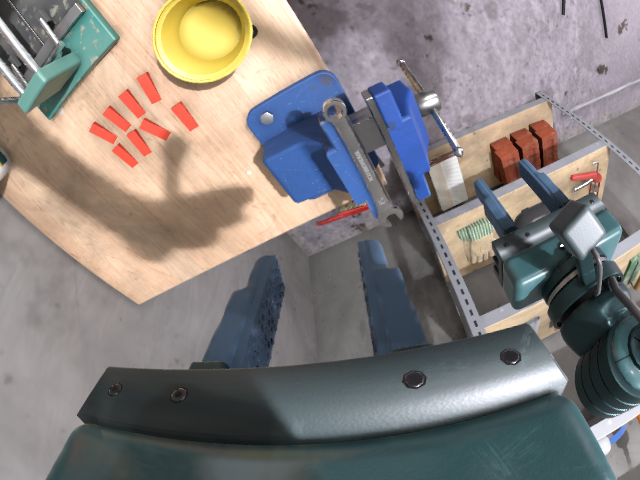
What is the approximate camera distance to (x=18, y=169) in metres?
0.362

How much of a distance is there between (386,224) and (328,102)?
0.167 meters

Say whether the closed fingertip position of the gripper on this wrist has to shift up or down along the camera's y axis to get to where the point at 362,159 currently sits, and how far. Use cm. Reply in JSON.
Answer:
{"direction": "up", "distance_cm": 9.1}

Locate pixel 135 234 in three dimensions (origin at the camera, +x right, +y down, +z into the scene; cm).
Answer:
(-33.5, -1.0, 50.3)

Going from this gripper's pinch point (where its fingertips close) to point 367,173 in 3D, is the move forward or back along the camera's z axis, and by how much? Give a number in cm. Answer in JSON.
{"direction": "forward", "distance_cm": 15.9}

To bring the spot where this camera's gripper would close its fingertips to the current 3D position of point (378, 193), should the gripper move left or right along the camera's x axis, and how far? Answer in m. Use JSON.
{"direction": "right", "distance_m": 0.063}

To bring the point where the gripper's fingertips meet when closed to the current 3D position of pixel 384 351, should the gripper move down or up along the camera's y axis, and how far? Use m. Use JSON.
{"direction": "down", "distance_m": 0.018}

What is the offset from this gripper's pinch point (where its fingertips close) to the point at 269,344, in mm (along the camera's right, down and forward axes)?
(-19, 27, -40)

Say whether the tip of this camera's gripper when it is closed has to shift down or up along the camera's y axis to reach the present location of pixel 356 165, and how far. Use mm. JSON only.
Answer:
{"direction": "up", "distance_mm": 86}

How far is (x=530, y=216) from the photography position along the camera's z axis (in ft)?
3.380

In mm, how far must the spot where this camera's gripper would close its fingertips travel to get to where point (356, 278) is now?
1491

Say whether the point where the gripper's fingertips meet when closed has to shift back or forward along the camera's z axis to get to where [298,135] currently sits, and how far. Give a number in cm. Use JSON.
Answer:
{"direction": "forward", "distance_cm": 20.2}

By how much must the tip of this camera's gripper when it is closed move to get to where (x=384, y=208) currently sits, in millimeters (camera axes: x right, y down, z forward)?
(73, -48, 195)

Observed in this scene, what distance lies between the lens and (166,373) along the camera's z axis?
0.066 m

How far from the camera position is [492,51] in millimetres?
1073

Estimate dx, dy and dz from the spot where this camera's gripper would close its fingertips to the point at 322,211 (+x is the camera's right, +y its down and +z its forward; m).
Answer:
(0.004, -0.059, 0.360)

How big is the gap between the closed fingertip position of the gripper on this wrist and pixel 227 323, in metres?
0.061

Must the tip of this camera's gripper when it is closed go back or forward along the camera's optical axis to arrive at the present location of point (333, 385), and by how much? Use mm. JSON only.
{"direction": "back", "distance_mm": 95}
